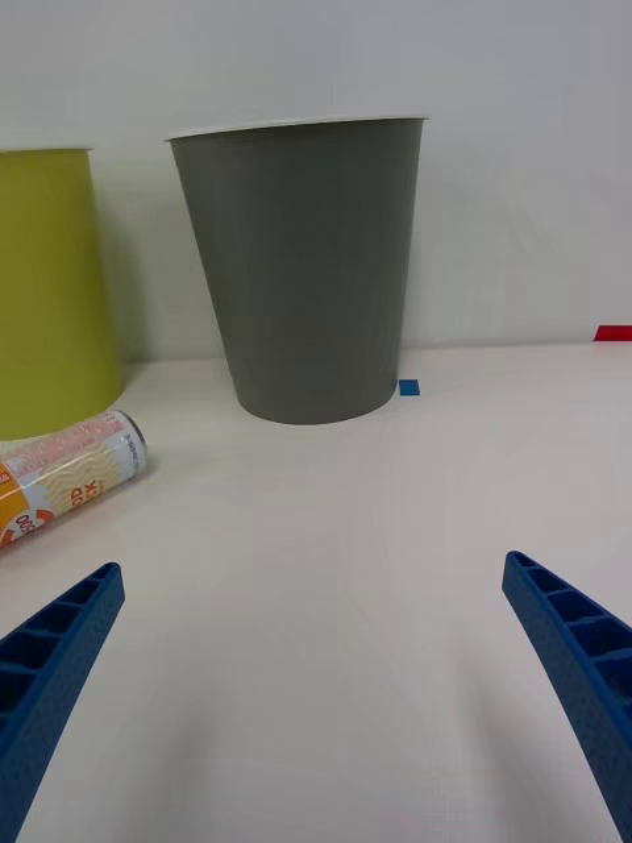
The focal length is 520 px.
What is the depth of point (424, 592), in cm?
27.4
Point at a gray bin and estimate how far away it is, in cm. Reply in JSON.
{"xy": [306, 258], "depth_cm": 37.2}
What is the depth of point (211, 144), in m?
0.34
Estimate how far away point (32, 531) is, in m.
0.34
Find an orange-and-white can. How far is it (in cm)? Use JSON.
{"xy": [36, 484], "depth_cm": 32.0}
